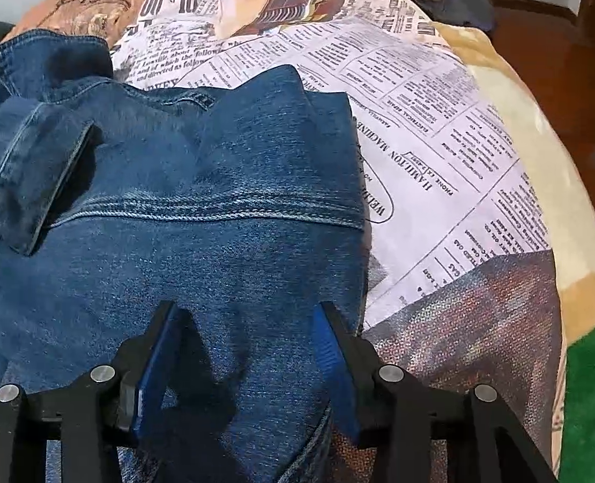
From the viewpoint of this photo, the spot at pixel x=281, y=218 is 5.3 in away.
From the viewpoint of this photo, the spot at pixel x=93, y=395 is 2.4 in away.
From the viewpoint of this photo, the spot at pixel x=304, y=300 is 5.0 in away.
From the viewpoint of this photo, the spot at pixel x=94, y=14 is 16.6 in away.
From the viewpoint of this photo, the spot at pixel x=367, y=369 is 3.3 in away.
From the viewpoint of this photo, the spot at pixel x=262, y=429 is 4.0 in away.
